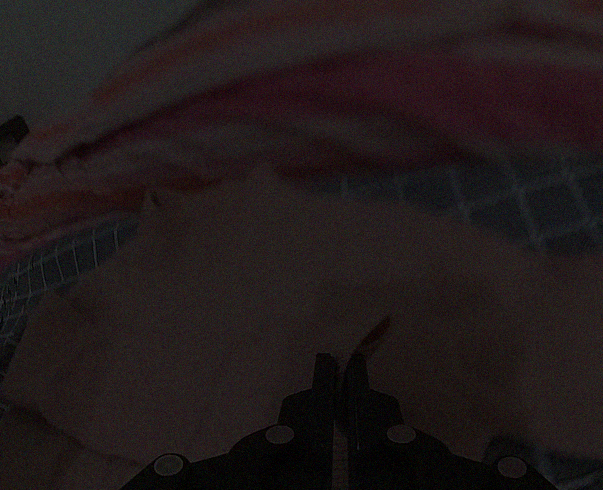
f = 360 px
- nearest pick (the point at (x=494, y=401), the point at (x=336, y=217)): The point at (x=494, y=401).
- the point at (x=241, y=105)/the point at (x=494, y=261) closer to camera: The point at (x=494, y=261).
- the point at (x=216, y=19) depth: 0.358 m.
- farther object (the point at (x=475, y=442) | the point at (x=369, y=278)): The point at (x=369, y=278).
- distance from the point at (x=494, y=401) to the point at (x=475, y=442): 0.020 m.
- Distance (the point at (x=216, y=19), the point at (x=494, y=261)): 0.394 m.
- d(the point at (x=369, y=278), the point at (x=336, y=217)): 0.063 m.
